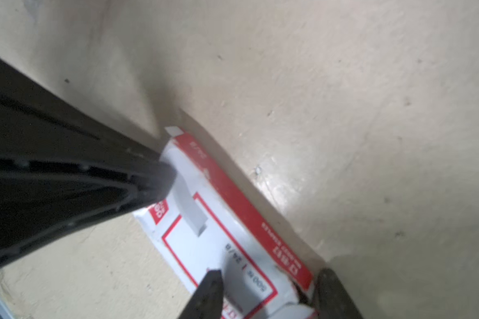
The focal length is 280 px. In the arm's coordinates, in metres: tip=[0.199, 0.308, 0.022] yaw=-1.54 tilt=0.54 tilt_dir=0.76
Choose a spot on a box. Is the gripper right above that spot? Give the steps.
Box: at (207, 230)
Spot straight below the gripper: (270, 285)
Gap right in the image ≈ -0.025 m
Gap up in the image ≈ 0.015 m
Image right, in the arm's axes = (cos(yaw), sin(yaw)) = (cos(-1.54), sin(-1.54)) = (0.031, -1.000)
Image up, in the arm's axes = (-sin(yaw), cos(yaw)) = (1.000, 0.031)
Move = gap right × image right + gap up × image up = -0.025 × (0.031, -1.000) + 0.015 × (1.000, 0.031) = (0.014, 0.025) m
Goal = tip + move = (0.199, 0.308) + (0.014, 0.025) = (0.213, 0.333) m
Length of the move = √(0.014² + 0.025²) = 0.029 m
Lined up (within 0.02 m)? 0.029 ≥ 0.02, so no
